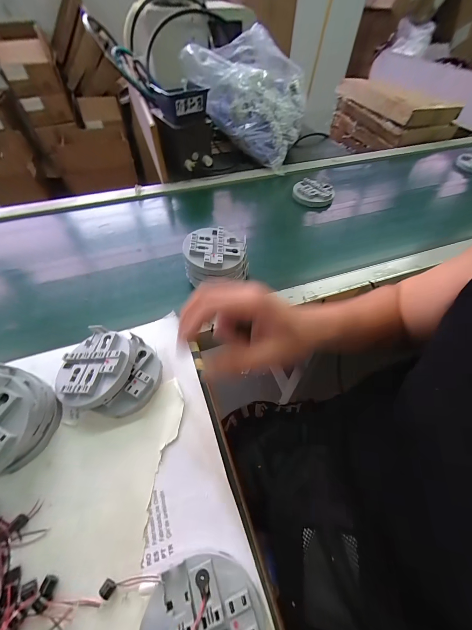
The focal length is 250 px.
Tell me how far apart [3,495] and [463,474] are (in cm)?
51.7

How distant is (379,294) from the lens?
0.353 meters

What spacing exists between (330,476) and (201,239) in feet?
1.332

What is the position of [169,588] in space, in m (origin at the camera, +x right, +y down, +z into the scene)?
(-0.058, 0.240, 0.222)

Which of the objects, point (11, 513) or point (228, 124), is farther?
point (228, 124)

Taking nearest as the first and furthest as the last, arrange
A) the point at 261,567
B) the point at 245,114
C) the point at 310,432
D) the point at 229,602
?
the point at 229,602
the point at 261,567
the point at 310,432
the point at 245,114

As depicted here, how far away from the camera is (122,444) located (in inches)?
11.97

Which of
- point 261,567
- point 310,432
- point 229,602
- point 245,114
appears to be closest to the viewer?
point 229,602

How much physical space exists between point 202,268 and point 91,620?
1.280 ft

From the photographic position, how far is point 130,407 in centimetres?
31.3

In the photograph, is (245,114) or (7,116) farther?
(7,116)

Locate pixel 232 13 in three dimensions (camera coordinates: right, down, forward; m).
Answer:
(-0.012, -0.948, 0.796)

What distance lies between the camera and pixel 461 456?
0.309 m

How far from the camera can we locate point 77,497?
0.895 ft

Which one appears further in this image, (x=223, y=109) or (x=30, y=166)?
(x=30, y=166)

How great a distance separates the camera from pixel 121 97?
1639 mm

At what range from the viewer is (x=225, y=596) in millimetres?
216

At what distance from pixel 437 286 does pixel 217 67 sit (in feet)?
2.462

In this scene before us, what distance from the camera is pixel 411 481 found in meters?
0.315

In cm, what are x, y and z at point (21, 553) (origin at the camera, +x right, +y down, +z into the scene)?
(-20.5, 22.8, 24.2)

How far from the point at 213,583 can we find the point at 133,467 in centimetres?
13.5

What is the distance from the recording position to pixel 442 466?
1.025ft

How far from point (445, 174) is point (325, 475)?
124.2 centimetres
